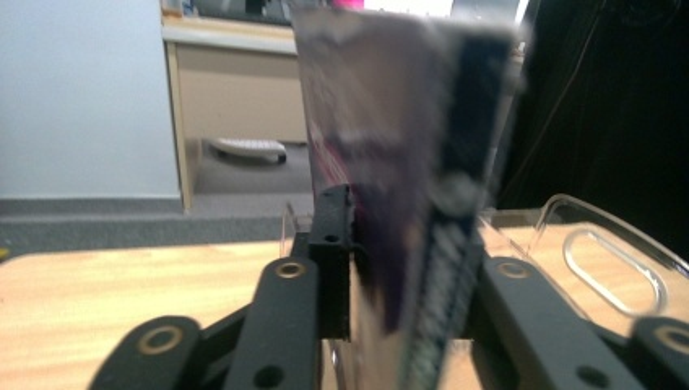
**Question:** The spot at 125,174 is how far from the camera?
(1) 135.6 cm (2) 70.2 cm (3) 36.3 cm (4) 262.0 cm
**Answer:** (1) 135.6 cm

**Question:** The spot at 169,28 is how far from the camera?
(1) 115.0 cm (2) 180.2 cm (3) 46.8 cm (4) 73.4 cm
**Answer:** (1) 115.0 cm

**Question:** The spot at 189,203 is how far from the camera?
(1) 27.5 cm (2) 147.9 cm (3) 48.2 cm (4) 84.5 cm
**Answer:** (2) 147.9 cm

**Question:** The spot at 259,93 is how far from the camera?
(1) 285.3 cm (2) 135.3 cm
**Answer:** (2) 135.3 cm

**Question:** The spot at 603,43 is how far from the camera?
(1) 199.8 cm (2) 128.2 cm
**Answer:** (2) 128.2 cm

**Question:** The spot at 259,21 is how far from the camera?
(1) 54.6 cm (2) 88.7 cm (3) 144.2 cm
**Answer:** (3) 144.2 cm

